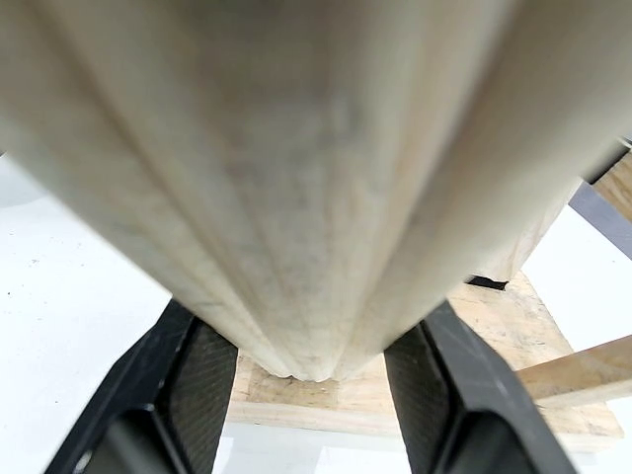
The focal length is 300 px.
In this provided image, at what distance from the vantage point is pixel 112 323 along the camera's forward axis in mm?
174

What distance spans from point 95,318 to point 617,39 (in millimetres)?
221

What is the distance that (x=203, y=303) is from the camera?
0.06 metres

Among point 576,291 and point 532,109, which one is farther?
point 576,291

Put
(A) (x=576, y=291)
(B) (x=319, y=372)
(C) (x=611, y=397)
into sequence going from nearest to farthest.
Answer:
(B) (x=319, y=372) < (C) (x=611, y=397) < (A) (x=576, y=291)

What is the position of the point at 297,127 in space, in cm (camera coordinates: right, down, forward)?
(-0.2, -1.5, 3.5)

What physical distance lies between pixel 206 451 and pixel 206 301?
0.04 metres

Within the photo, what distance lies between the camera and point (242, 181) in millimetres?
40

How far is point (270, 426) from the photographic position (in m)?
0.14

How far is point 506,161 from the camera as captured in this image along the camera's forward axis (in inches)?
1.46

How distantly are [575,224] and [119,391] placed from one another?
0.44 metres

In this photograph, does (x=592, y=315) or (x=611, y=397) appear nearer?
(x=611, y=397)

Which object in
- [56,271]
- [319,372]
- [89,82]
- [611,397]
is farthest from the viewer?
[56,271]

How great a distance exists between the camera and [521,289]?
22.5 centimetres

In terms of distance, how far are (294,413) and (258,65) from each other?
140 millimetres

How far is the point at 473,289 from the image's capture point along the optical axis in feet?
0.70

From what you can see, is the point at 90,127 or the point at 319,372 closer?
the point at 90,127

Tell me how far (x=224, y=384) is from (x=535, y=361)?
19.2cm

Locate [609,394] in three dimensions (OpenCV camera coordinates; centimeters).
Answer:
(13.5, 6.3, 13.4)

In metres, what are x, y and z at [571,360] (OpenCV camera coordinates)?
(0.125, 0.050, 0.144)

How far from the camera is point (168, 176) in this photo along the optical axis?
40mm

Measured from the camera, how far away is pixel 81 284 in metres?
0.19
